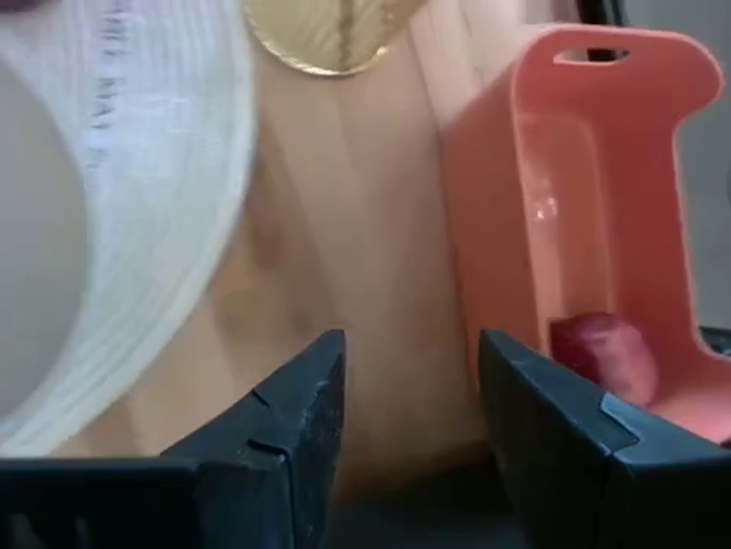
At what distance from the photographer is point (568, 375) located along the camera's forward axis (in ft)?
0.27

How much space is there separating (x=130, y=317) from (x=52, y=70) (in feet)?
0.35

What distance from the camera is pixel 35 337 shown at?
0.20 m

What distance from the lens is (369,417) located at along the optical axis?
262mm

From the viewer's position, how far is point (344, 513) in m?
0.23

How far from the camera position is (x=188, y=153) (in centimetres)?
22.7

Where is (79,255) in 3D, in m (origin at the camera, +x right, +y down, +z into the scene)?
(-0.120, -0.008, 0.210)

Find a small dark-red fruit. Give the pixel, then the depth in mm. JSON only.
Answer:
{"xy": [600, 349], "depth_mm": 249}

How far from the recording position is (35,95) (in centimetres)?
20.5

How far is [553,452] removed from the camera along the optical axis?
71 millimetres

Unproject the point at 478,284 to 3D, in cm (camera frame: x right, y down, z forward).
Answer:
(5.9, 0.5, 25.6)

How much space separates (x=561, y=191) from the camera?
31.9 cm

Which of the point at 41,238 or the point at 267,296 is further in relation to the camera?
the point at 267,296

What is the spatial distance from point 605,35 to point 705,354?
0.18m

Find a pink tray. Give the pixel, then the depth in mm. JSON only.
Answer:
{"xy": [579, 199], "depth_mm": 324}

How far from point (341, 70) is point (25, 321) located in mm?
186

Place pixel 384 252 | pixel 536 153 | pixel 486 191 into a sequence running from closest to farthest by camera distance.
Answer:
pixel 486 191 → pixel 384 252 → pixel 536 153

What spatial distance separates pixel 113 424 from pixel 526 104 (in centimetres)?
27.7

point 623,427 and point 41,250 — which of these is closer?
point 623,427
